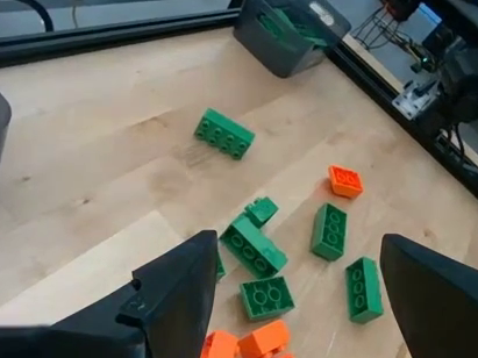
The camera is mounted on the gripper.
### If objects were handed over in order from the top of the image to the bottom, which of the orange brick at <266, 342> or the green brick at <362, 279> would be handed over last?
The orange brick

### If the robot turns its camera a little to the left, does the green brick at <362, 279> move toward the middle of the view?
No

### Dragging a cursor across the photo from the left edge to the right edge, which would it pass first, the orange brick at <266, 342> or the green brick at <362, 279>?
The orange brick

